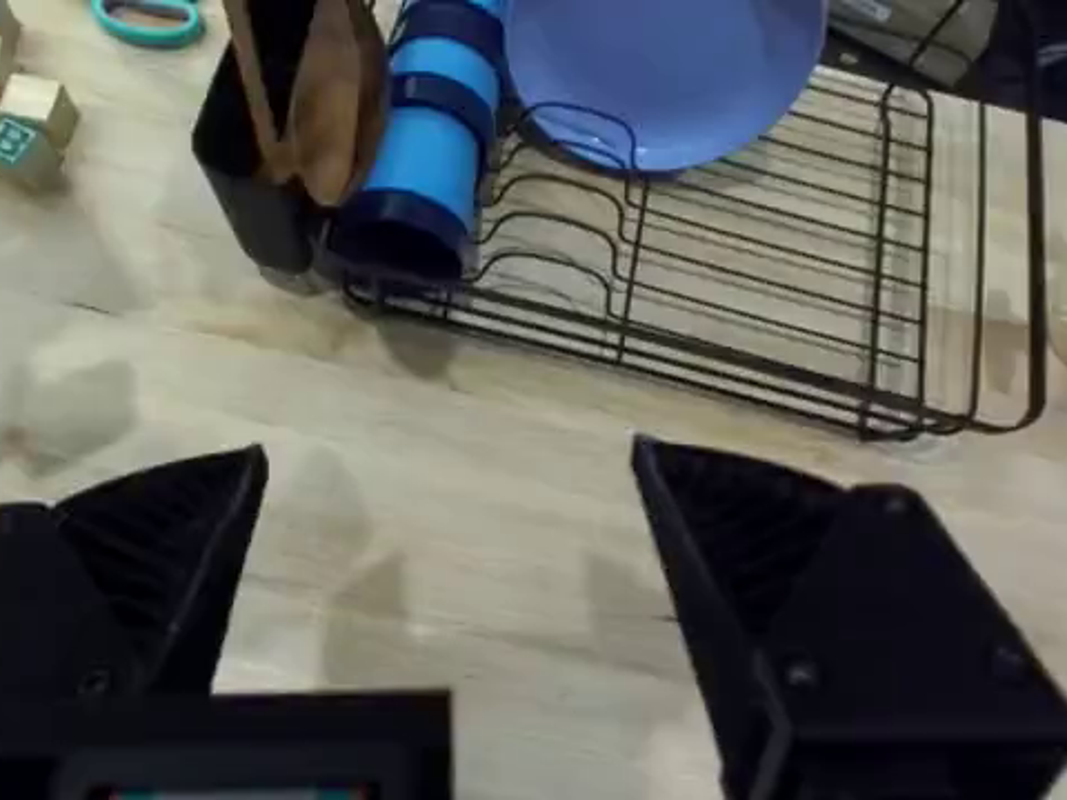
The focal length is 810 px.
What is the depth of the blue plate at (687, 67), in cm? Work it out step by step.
Physical size ~ 16.7 cm
Opposite edges: (514, 85), (805, 85)
Apparent size = 805 - 514 = 291 px
Distance = focal length * physical size / apparent size = 810 * 16.7 / 291 = 46.5 cm
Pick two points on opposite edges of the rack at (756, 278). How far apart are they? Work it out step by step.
Physical size ~ 39.4 cm
Opposite edges: (334, 266), (1043, 251)
Apparent size = sqrt((1043 - 334)**2 + (266 - 251)**2) = 709 px
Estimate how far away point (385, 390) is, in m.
0.488
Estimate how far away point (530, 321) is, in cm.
51.1
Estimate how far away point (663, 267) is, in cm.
53.1
